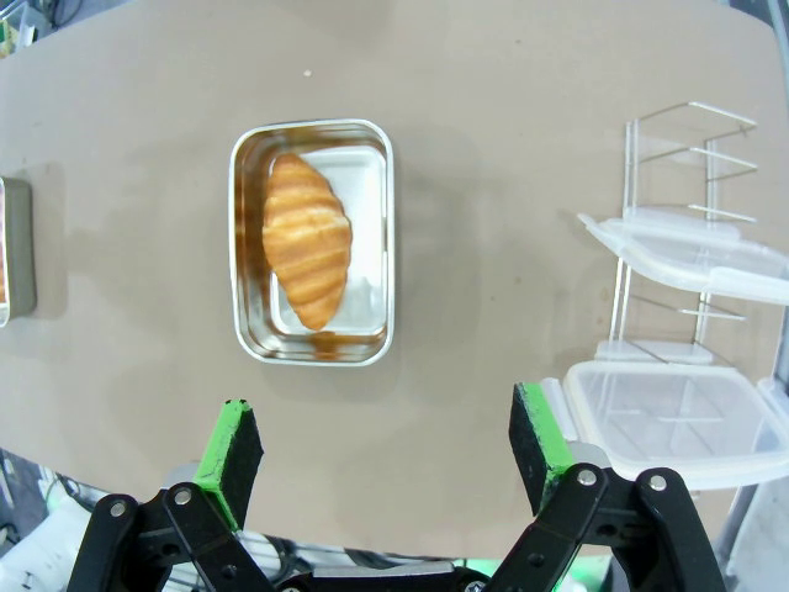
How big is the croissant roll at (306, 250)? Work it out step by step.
True span ~ 13.5 cm
Edges: (306, 163), (306, 326)
Span in the image = 326 - 163 = 163 px
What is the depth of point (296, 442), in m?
0.418
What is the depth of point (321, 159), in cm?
36.8
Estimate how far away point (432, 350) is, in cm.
38.7
